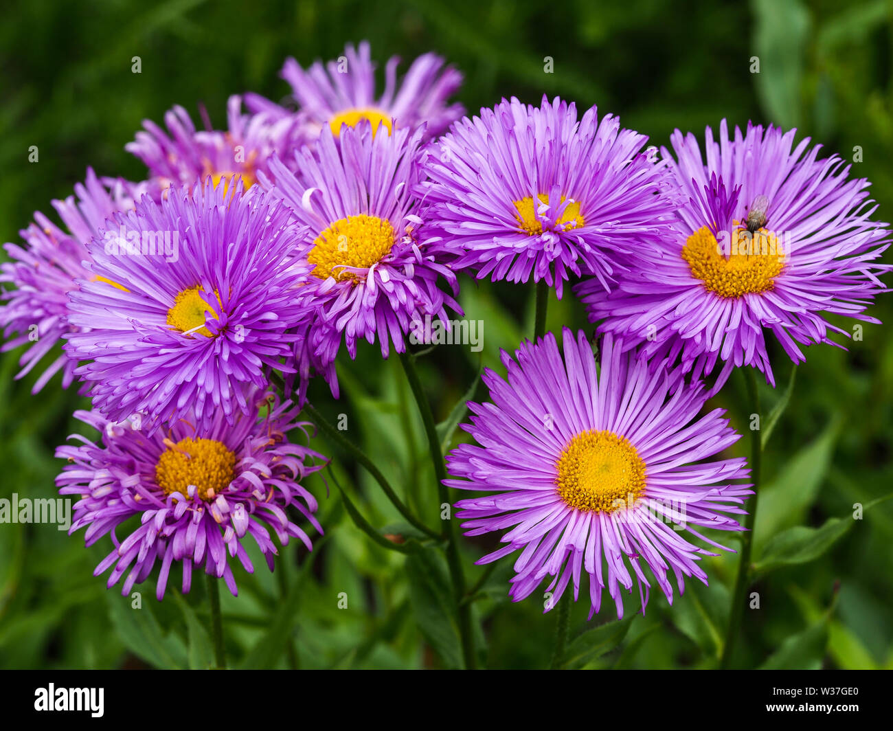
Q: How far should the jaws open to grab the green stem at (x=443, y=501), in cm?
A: roughly 0.3 centimeters
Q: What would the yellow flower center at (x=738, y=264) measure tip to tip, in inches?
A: roughly 0.6 inches
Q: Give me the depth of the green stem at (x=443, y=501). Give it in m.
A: roughly 0.211 meters
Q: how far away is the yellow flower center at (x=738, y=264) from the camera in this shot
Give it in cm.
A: roughly 19.9 centimeters
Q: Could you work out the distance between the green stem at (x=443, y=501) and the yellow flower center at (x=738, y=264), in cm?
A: roughly 6.0 centimeters
